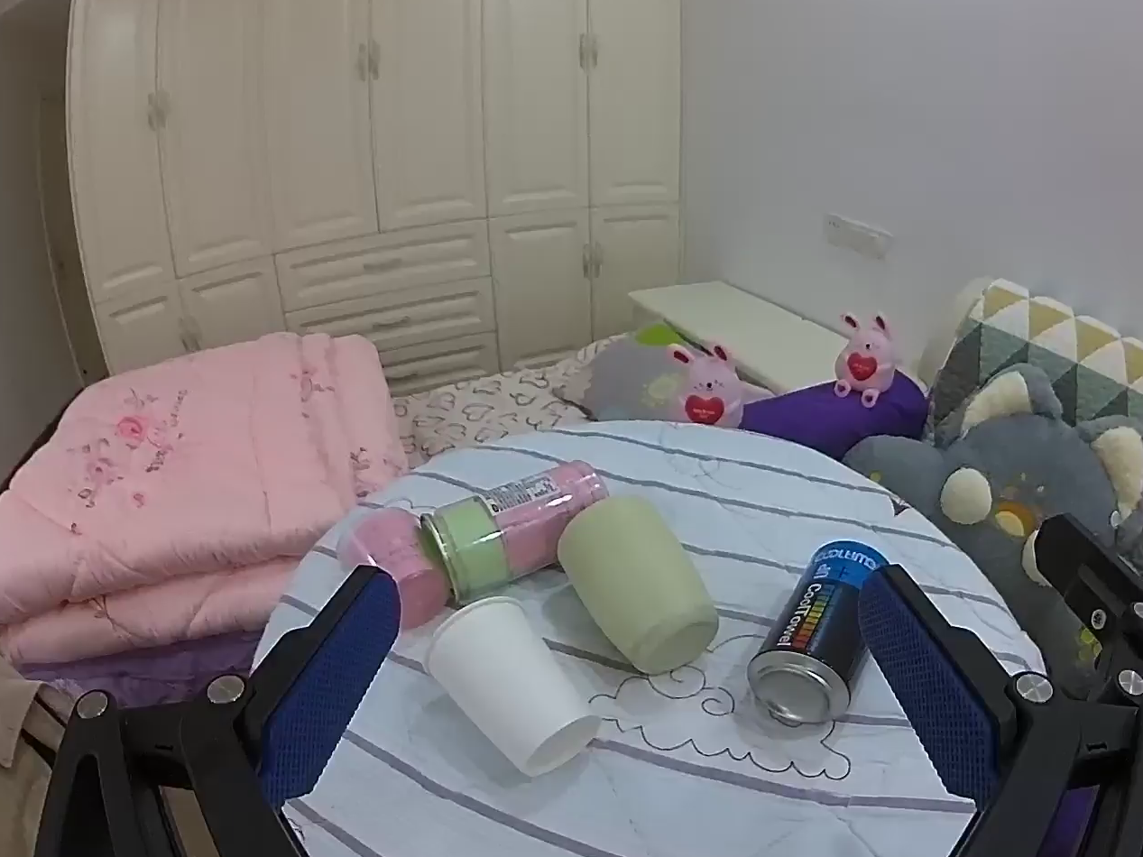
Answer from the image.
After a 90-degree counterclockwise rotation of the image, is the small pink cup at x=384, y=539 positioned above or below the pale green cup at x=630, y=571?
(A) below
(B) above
(A)
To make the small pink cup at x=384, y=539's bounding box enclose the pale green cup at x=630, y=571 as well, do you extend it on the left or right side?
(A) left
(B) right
(B)
